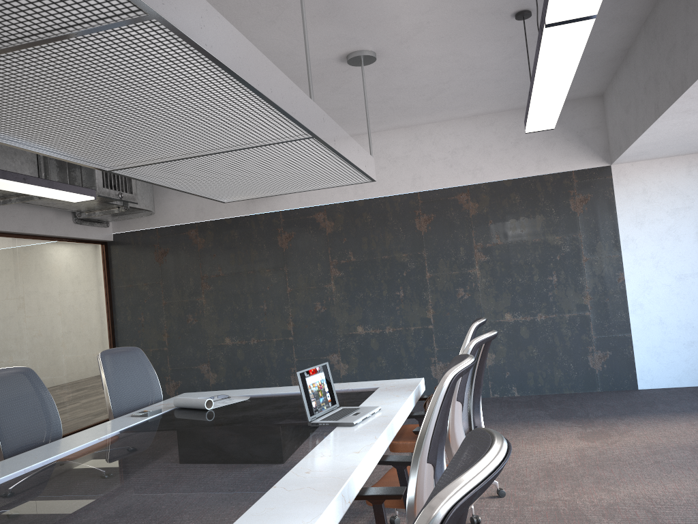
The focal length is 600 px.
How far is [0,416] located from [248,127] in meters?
2.13

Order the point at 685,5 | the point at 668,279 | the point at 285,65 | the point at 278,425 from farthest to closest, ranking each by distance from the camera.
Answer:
1. the point at 668,279
2. the point at 285,65
3. the point at 685,5
4. the point at 278,425

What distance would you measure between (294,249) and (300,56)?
3254mm

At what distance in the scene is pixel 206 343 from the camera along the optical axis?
804 cm

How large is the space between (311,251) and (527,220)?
2664mm

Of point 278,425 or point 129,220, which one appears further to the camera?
point 129,220

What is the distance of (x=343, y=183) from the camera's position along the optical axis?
502 cm

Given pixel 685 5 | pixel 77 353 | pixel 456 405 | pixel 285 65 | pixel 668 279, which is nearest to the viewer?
pixel 456 405

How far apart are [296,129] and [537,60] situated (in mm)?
1294

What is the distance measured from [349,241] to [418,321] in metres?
1.32

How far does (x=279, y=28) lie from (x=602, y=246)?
176 inches

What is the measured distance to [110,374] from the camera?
4.40 meters

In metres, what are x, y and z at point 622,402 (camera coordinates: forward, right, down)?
(6.22, 2.82, 1.44)

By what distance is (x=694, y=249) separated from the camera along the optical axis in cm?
665

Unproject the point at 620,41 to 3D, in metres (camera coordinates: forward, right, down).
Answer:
(5.29, 2.38, -1.93)

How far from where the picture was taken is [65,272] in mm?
7604

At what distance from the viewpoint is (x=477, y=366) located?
3040 mm

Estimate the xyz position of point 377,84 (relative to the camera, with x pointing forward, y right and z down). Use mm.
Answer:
(5770, 270, -1695)

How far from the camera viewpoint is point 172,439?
3140 mm

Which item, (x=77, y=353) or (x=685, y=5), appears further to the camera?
(x=77, y=353)

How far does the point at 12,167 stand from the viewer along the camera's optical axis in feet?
18.1

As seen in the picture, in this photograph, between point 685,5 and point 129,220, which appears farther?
point 129,220

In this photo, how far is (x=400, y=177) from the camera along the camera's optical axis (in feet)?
24.5
